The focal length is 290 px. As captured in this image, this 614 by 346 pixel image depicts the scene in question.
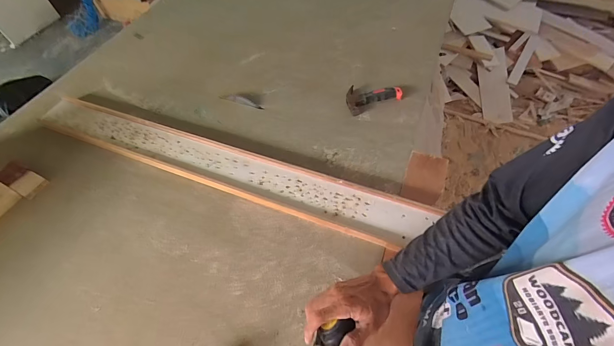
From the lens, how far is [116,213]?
27.88 inches

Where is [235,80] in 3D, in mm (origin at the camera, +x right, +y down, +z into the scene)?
(-250, -326, 1034)

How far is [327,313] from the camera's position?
1.408ft

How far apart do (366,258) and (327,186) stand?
18.0 cm

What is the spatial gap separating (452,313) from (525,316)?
0.459 ft

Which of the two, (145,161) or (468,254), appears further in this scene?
(145,161)

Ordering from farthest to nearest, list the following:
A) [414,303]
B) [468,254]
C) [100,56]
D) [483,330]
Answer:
1. [100,56]
2. [414,303]
3. [468,254]
4. [483,330]

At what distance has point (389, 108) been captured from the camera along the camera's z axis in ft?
2.71

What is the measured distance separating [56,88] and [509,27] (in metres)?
2.14

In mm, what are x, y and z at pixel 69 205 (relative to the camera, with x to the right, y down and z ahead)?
(-583, 81, 721)

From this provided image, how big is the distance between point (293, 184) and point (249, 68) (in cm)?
52.3

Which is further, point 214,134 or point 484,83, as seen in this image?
point 484,83

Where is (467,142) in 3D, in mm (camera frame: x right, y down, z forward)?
(895, -173, 1643)

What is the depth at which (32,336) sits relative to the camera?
55.0cm

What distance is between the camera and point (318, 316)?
42.1 centimetres

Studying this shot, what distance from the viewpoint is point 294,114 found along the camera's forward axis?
84.6 cm

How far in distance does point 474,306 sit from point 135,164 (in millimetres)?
805

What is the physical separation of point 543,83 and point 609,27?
534 mm

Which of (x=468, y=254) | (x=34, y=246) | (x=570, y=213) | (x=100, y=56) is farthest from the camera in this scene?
(x=100, y=56)

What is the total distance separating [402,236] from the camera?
0.61 meters

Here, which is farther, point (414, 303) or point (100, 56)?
point (100, 56)

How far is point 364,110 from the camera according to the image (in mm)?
832

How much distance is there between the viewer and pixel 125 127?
0.85 metres
